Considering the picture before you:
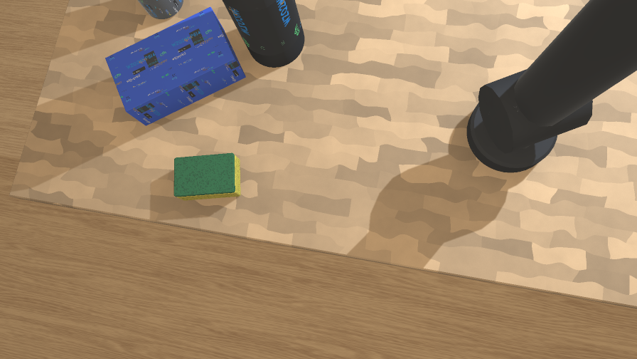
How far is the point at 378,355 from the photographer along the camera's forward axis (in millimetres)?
1524

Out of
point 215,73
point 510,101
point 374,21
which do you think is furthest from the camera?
point 374,21

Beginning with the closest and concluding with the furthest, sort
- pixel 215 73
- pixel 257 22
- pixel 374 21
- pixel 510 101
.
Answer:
pixel 510 101, pixel 257 22, pixel 215 73, pixel 374 21

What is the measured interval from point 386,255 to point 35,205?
5.093 ft

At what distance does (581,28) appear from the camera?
374 millimetres

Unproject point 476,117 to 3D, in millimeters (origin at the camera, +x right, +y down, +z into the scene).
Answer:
(211, -82, 656)

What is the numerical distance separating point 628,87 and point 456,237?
12.49 inches

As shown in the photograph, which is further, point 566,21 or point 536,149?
point 566,21

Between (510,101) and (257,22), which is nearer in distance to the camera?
(510,101)

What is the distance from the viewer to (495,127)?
0.586 meters

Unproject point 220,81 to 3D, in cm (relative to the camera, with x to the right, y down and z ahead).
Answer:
(-14.4, -14.4, 72.1)

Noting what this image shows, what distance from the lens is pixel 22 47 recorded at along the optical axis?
1904 millimetres

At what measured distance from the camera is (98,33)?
2.586ft

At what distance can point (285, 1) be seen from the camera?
0.611 metres

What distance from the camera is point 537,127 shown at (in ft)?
1.778

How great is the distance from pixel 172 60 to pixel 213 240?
3.435 feet

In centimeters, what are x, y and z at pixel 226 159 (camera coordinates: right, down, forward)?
(-12.8, -2.7, 68.1)

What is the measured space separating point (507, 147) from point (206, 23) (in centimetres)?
44.0

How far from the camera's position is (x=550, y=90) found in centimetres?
45.8

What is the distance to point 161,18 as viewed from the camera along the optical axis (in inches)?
30.42

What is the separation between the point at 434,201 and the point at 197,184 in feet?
1.069

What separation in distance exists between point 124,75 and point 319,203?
32.9 centimetres
